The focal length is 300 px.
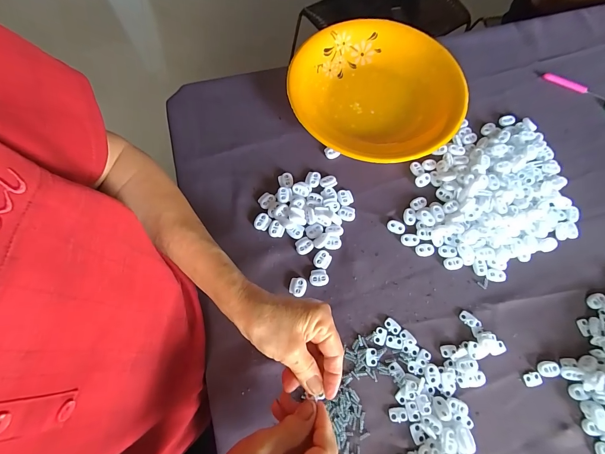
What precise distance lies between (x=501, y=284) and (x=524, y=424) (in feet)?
0.480

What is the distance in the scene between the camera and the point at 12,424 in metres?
0.171

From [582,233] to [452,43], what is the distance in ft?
1.182

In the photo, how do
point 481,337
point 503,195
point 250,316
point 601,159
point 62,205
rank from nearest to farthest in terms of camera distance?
point 62,205 → point 250,316 → point 481,337 → point 503,195 → point 601,159

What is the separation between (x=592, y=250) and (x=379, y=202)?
0.907ft

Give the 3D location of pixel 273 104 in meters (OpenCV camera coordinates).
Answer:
(-0.043, -0.182, 0.443)

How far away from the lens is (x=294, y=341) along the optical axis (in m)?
0.246

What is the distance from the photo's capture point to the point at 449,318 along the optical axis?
350 mm

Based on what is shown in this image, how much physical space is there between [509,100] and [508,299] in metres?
0.310

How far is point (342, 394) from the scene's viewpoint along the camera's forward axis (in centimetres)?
31.7

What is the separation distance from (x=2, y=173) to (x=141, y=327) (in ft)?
0.507

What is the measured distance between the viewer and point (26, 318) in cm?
16.5

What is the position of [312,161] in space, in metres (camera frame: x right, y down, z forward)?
(0.014, -0.090, 0.410)

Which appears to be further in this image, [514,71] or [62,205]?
[514,71]

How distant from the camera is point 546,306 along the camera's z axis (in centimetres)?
35.6

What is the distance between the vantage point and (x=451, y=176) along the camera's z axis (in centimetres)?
39.5

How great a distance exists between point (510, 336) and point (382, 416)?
6.82 inches

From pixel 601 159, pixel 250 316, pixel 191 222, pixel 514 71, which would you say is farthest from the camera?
pixel 514 71

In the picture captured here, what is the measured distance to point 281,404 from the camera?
0.284 m

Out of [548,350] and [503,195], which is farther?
[503,195]

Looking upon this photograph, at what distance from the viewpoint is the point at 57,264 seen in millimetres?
179

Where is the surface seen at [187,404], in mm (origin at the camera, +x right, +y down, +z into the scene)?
(-120, 185, 311)

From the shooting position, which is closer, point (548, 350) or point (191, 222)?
point (191, 222)
